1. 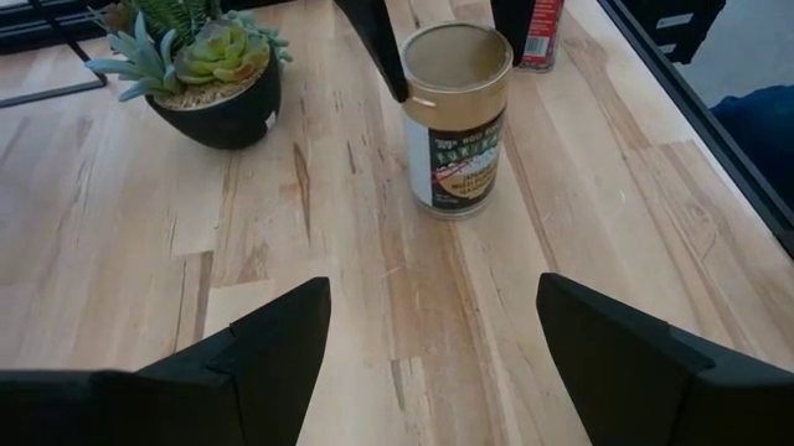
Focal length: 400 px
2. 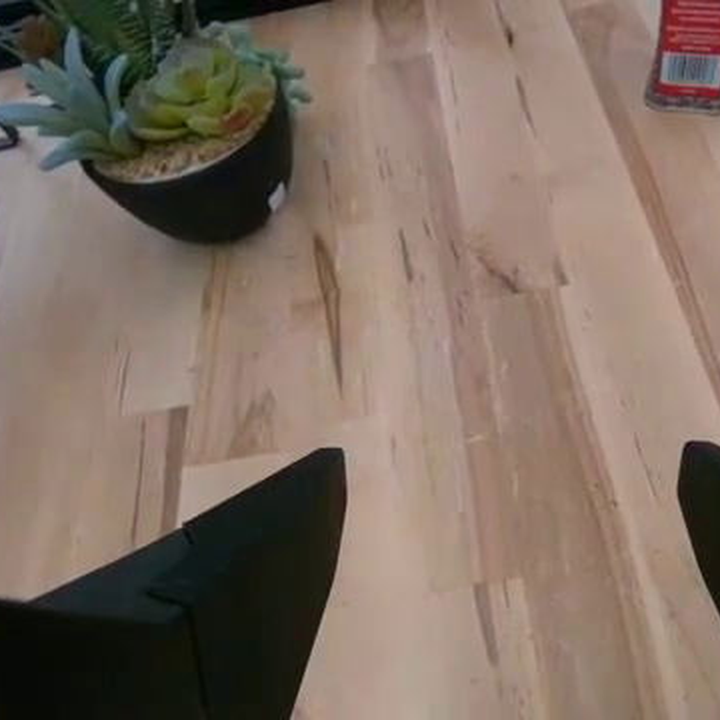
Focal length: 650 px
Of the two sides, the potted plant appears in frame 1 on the left.
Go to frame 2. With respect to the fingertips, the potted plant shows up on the left side of the frame.
